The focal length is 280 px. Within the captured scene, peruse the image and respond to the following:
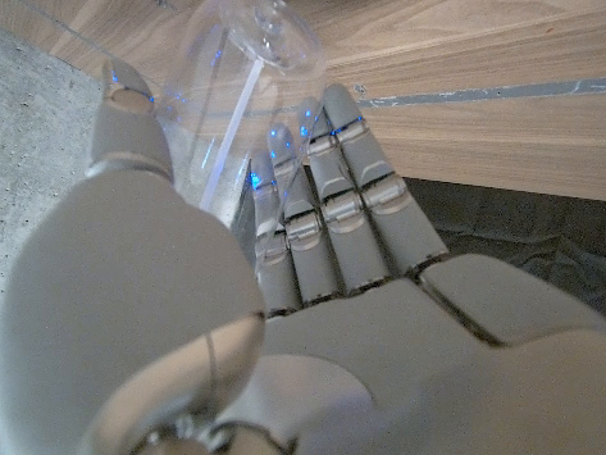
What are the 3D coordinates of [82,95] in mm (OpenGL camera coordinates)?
(-522, 286, -640)

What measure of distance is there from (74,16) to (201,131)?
1.567 ft

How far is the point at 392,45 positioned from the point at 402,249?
0.771 ft

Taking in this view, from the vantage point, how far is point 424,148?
44.5cm

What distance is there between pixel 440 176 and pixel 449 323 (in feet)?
1.71

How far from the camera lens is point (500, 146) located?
0.38 metres

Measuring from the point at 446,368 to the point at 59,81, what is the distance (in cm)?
86.1

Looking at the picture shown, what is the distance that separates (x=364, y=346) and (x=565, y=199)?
1.755ft

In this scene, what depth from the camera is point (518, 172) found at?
16.63 inches

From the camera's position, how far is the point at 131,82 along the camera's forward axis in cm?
9.1

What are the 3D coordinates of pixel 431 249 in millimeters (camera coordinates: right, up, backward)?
(40, -6, -93)

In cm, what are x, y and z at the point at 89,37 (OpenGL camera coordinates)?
(-35.2, 28.6, -44.7)

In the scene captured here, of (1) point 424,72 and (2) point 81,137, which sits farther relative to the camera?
(2) point 81,137

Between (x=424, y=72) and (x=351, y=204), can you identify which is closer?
(x=351, y=204)

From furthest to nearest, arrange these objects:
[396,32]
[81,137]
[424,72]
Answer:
[81,137], [424,72], [396,32]

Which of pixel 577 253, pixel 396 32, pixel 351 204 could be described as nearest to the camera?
pixel 351 204

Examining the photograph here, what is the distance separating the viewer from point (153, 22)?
0.35m

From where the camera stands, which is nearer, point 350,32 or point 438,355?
point 438,355

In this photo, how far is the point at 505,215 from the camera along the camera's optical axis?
19.31 inches

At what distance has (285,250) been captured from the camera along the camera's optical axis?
11.7 centimetres

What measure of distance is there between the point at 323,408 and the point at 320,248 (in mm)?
63

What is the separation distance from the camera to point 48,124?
23.70 inches

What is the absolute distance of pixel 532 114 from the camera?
0.30 meters
